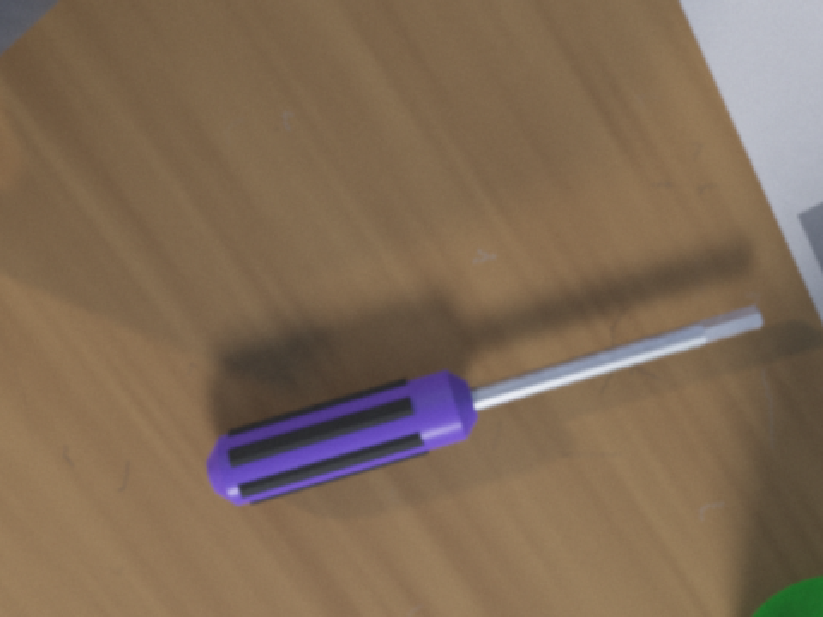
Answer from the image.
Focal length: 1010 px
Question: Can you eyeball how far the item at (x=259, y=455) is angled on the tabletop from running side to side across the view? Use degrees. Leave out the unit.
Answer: 17

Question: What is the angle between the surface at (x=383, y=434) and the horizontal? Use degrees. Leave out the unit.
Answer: 8

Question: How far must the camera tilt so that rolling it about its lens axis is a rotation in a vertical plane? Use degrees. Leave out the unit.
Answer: 77

